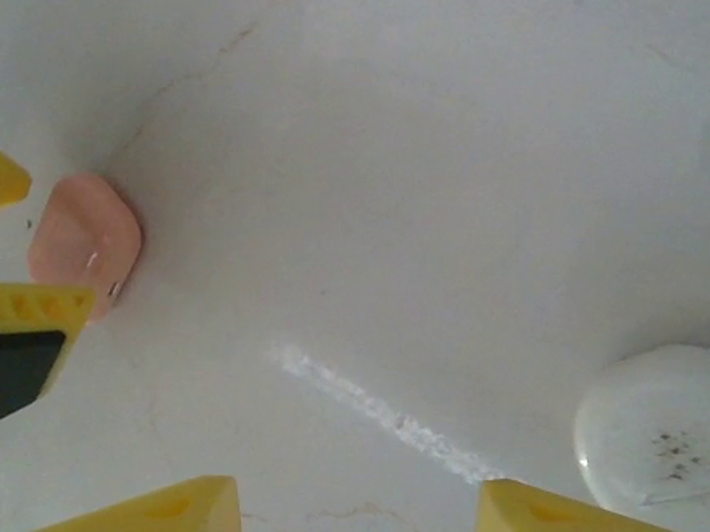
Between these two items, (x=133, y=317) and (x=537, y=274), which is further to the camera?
(x=133, y=317)

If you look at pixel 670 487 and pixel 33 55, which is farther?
pixel 33 55

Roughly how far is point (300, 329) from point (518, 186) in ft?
0.294

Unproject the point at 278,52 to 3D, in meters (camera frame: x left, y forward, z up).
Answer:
(0.024, 0.205, 0.069)

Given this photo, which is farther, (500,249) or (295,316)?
(295,316)

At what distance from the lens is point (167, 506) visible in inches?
3.13

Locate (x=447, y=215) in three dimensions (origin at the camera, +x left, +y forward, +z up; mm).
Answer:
(-27, 184, 14)

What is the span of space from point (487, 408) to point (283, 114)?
0.370ft

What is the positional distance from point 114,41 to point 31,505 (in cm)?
24.7

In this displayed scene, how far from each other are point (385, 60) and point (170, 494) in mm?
141

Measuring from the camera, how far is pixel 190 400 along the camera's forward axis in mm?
255

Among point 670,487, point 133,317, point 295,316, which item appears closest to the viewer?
point 670,487

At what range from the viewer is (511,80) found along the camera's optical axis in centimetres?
16.9

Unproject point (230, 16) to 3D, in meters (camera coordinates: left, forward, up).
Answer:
(0.042, 0.213, 0.083)

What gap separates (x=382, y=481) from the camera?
0.211 meters

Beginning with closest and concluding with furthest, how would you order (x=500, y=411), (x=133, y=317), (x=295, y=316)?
(x=500, y=411) → (x=295, y=316) → (x=133, y=317)

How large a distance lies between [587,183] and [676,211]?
22 millimetres

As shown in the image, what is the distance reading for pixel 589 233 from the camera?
0.164 meters

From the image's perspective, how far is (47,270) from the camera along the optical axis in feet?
0.838

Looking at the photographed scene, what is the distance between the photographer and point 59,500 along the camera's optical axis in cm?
31.9

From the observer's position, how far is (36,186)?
0.284 m

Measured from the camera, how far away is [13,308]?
0.195m
